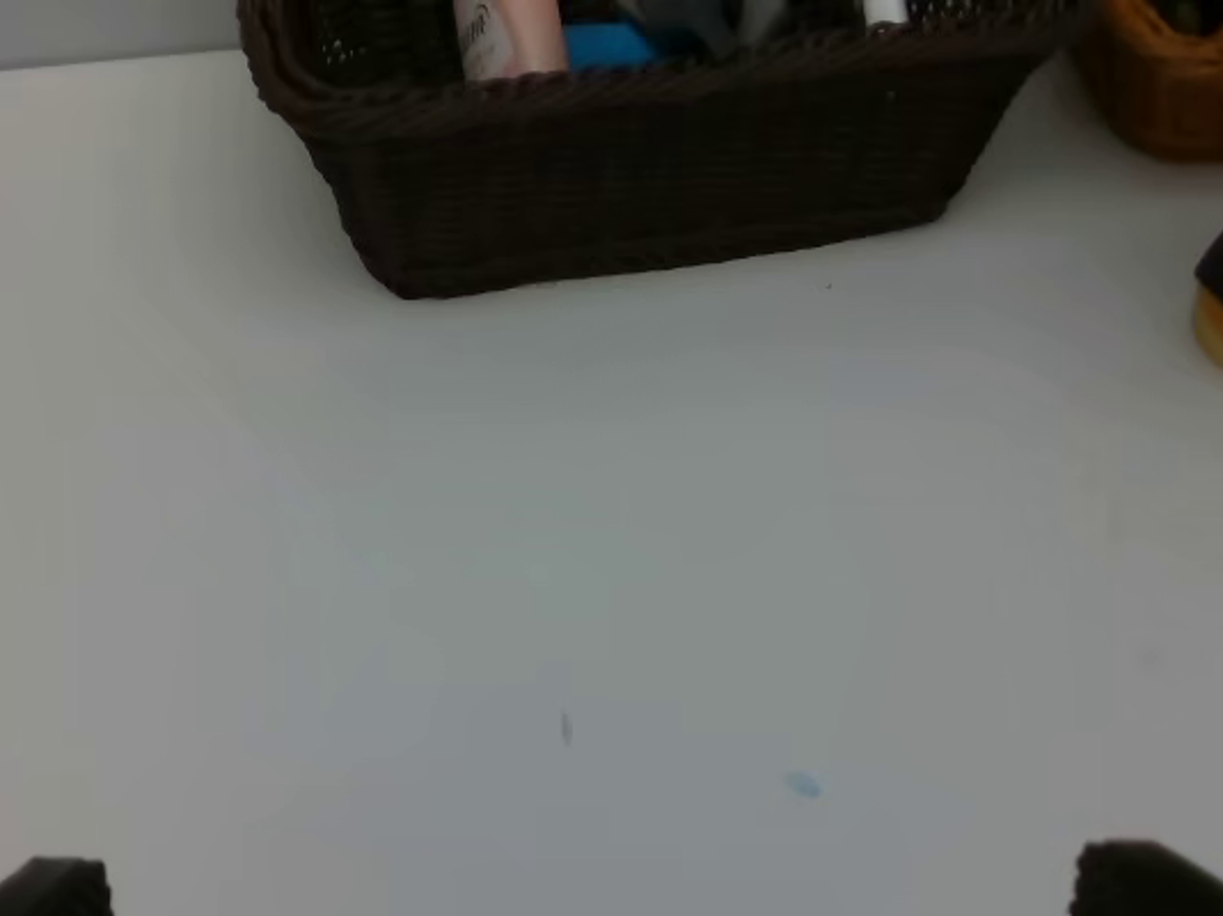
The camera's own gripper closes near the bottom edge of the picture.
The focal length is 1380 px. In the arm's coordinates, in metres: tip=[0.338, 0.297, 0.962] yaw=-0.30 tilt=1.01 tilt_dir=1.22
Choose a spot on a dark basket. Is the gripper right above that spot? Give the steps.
Dark basket: at (651, 161)
Where the gripper would land: below the image
Gap right in the image: about 0.053 m
Gap up in the image: about 0.357 m
Image right, in the arm's axes = (cos(yaw), sin(yaw)) = (cos(-0.30), sin(-0.30)) = (0.955, -0.296)
Image up, in the arm's axes = (-sin(yaw), cos(yaw)) = (0.296, 0.955)
Move = gap right * image right + gap up * image up = 0.053 * (0.955, -0.296) + 0.357 * (0.296, 0.955) = (0.156, 0.325) m
Goal = tip + move = (0.338, 0.297) + (0.156, 0.325) = (0.494, 0.622) m
Length of the move = sqrt(0.156^2 + 0.325^2) = 0.361 m
Lined up (within 0.02 m)? 0.361 >= 0.02, so no
